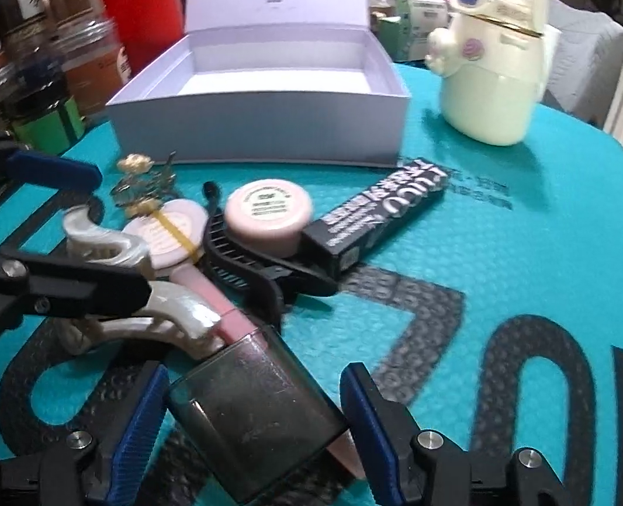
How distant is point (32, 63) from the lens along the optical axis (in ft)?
0.88

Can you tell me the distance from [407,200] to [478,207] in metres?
0.07

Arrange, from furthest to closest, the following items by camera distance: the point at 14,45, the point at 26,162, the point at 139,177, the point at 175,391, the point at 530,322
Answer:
1. the point at 14,45
2. the point at 139,177
3. the point at 530,322
4. the point at 26,162
5. the point at 175,391

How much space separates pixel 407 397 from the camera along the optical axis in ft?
0.47

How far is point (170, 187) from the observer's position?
0.683 feet

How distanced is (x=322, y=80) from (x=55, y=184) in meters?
0.31

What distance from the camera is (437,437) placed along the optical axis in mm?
73

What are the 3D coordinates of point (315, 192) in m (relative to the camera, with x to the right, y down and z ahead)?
(0.003, -0.040, 0.235)

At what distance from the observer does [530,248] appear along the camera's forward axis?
0.21 metres

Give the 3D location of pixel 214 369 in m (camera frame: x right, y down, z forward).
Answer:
(-0.028, 0.034, 0.097)

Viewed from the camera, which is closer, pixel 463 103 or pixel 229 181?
pixel 229 181

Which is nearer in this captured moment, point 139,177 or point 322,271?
point 322,271

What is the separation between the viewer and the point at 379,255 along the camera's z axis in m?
0.20

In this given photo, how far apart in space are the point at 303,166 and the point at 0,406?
247mm

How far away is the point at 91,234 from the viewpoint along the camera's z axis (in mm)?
156

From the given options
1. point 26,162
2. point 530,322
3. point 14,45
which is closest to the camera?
point 26,162

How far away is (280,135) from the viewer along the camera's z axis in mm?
243

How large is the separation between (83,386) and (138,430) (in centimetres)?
9.0

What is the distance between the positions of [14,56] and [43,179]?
274 millimetres

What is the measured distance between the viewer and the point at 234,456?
0.08 m

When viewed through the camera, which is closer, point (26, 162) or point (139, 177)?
point (26, 162)

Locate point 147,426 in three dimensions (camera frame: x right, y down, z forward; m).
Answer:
(-0.042, 0.046, 0.080)

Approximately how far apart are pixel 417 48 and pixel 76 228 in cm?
49.3
